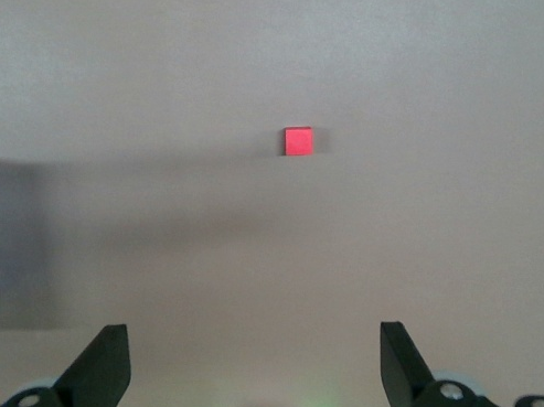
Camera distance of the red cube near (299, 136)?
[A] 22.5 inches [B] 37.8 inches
[A] 22.5 inches
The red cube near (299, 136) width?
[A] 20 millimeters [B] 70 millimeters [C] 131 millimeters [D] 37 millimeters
[D] 37 millimeters
